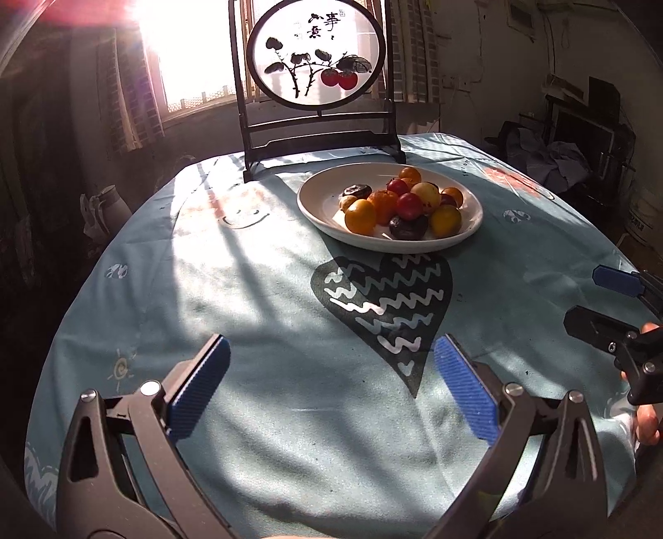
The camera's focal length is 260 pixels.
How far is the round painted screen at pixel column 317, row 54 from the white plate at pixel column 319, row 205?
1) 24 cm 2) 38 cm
2
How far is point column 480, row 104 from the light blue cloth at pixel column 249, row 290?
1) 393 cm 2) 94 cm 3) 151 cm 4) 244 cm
3
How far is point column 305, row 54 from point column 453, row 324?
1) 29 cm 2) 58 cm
2
